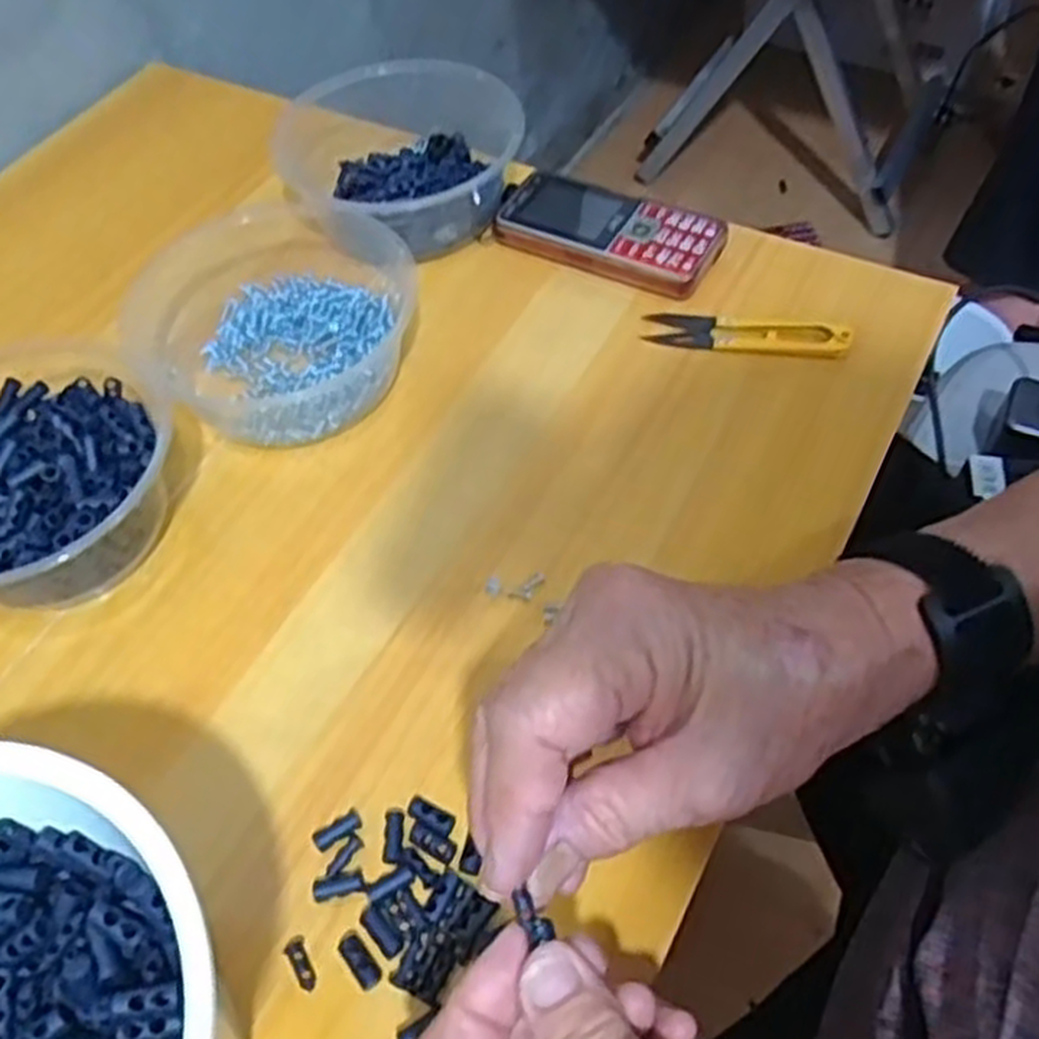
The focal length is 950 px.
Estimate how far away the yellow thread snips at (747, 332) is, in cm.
50.7
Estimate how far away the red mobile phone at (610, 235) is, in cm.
55.1
